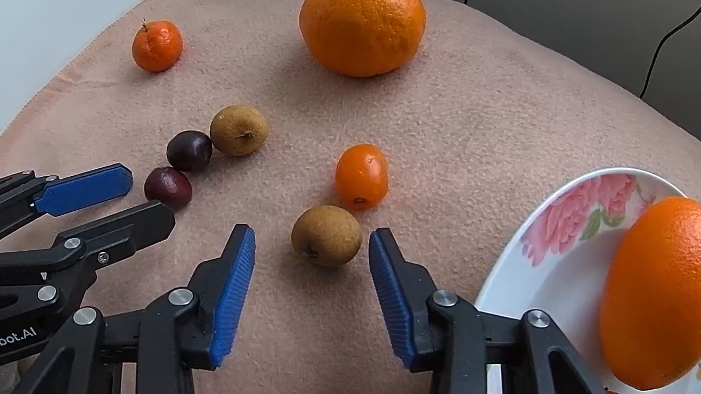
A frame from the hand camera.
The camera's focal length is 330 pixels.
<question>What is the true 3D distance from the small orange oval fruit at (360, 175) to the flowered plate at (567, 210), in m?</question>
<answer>It's about 0.088 m.</answer>
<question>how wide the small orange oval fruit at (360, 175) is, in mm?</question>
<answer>Looks like 23 mm.</answer>
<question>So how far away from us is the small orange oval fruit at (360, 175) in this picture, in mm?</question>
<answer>It's 132 mm away.</answer>
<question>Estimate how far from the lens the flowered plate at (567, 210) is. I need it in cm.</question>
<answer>Somewhere near 9.6 cm.</answer>
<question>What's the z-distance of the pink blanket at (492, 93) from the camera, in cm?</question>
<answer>Depth: 16.5 cm.</answer>
